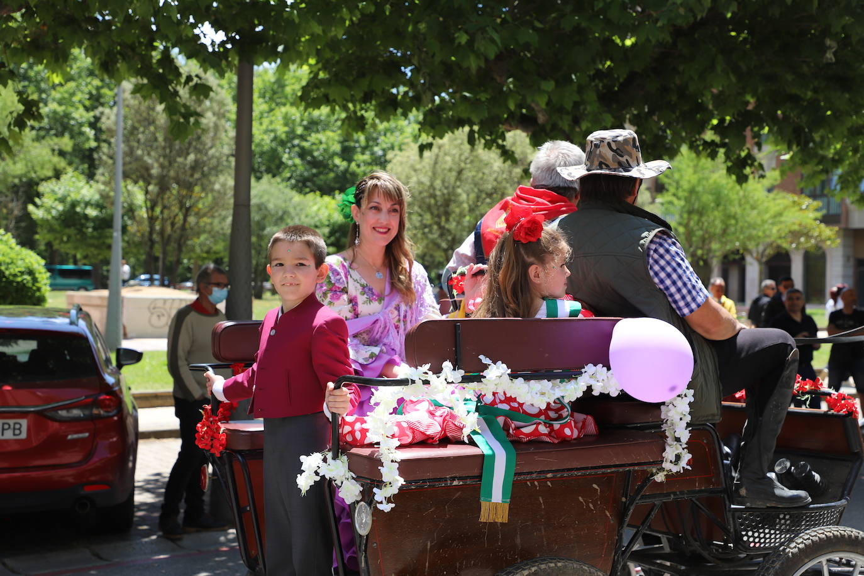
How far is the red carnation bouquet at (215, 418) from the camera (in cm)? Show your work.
Endpoints: (238, 363), (215, 456)
True size ≈ 38.5 cm
Size in pixels = √((238 − 215)² + (456 − 363)²) = 96 px
Focal length ≈ 880 px
Depth = focal length × true size ÷ size in pixels = 880 × 38.5 ÷ 96 = 352.9 cm
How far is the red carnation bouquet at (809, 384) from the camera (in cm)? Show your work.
Endpoints: (794, 385), (823, 385)
True size ≈ 14.5 cm
Size in pixels = 823 − 794 = 29 px
Depth = focal length × true size ÷ size in pixels = 880 × 14.5 ÷ 29 = 440.0 cm
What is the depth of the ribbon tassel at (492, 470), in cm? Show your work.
Endpoints: (490, 416), (501, 522)
True size ≈ 33.1 cm
Size in pixels = √((501 − 490)² + (522 − 416)²) = 107 px
Depth = focal length × true size ÷ size in pixels = 880 × 33.1 ÷ 107 = 272.2 cm
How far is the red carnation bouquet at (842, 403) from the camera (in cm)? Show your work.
Endpoints: (825, 398), (858, 408)
True size ≈ 16.1 cm
Size in pixels = √((858 − 825)² + (408 − 398)²) = 34 px
Depth = focal length × true size ÷ size in pixels = 880 × 16.1 ÷ 34 = 416.7 cm
